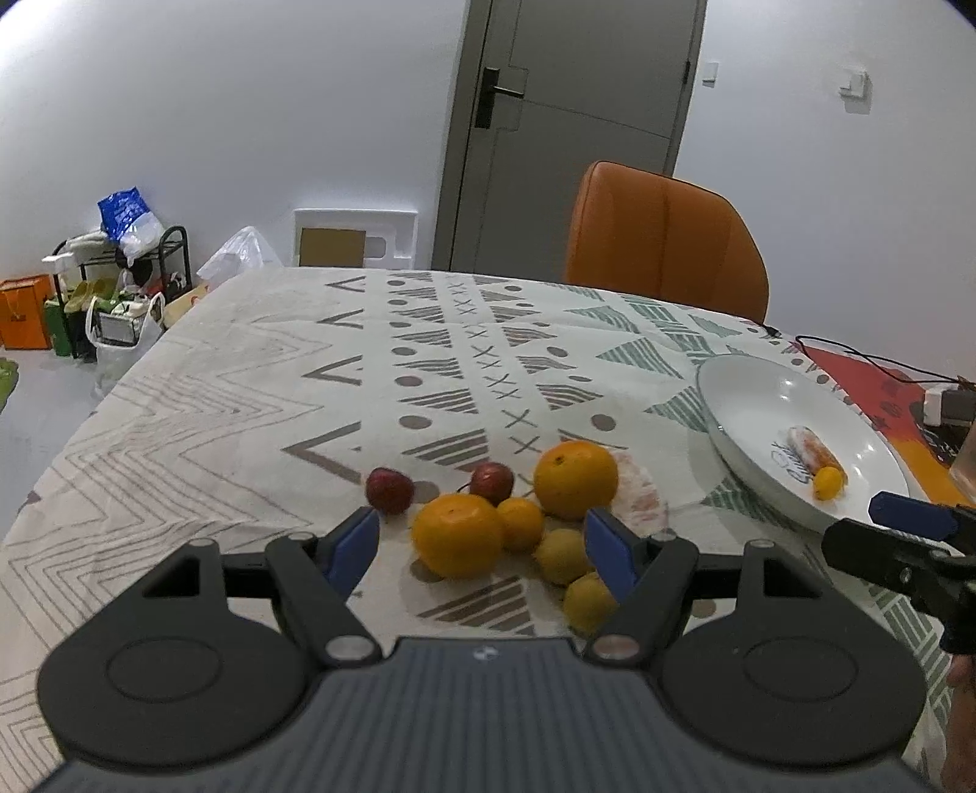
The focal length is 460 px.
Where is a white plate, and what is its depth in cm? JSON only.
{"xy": [754, 400], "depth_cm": 33.6}
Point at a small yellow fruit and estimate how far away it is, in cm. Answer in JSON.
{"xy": [560, 554], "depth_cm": 18.4}
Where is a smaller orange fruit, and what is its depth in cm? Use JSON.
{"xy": [523, 518], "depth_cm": 19.9}
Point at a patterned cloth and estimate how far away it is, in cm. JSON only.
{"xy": [249, 430], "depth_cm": 23.4}
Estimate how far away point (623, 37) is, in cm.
119.2
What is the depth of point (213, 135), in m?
1.212
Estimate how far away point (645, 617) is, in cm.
6.5
